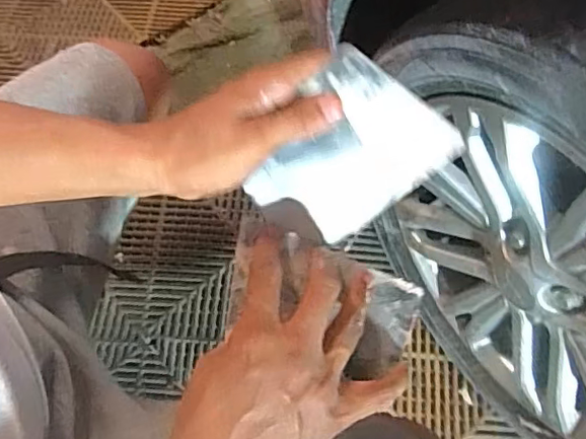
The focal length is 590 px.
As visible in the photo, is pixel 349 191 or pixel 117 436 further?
pixel 117 436

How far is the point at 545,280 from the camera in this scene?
1.781 ft

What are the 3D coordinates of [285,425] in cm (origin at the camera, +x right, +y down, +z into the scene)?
(-0.4, 11.4, 33.5)

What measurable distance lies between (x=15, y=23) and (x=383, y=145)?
3.406 feet

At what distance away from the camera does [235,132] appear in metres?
0.36

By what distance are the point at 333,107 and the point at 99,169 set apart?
0.506ft

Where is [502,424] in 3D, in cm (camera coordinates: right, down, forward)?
(28.0, 27.3, 78.5)

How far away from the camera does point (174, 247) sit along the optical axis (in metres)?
0.91

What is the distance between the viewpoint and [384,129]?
0.40 meters

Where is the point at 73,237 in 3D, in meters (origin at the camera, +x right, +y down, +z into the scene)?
(-0.214, 0.017, 0.594)

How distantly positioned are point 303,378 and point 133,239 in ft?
2.05

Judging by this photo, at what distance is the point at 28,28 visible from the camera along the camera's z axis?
1.17 meters

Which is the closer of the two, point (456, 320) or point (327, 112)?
point (327, 112)

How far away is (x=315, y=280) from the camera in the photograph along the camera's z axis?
0.37m

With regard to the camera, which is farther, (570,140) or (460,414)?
(460,414)

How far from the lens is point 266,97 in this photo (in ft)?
1.24

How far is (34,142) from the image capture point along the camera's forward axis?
1.234 ft

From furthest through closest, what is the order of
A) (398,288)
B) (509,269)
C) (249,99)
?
(509,269)
(398,288)
(249,99)

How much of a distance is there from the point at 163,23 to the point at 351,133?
871 millimetres

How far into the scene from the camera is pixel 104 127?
0.38 metres

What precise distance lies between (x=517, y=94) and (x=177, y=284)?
1.971 feet

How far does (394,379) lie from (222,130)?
19.2cm

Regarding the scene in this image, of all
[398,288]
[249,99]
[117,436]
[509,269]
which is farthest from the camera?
[509,269]
